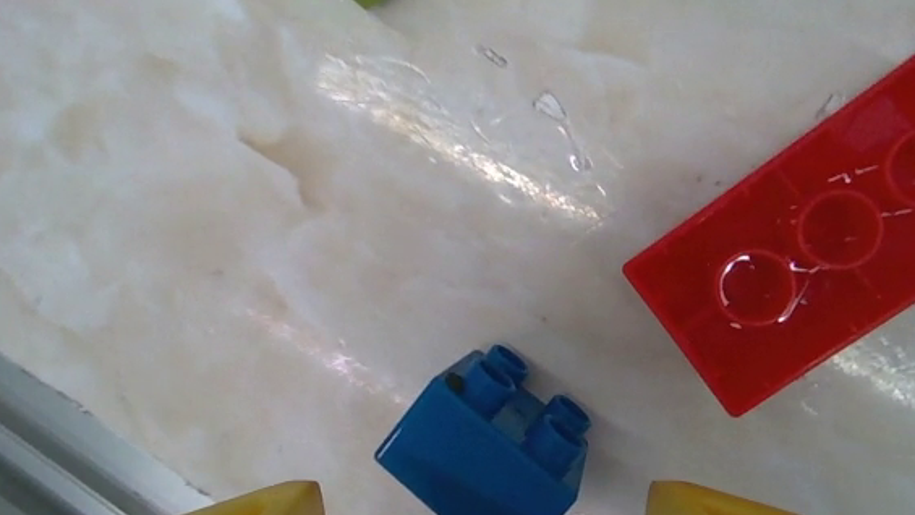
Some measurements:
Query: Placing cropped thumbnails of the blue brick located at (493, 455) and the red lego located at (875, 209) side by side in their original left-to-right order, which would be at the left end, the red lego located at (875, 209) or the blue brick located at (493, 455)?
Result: The blue brick.
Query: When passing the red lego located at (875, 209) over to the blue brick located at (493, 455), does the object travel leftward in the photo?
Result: Yes.
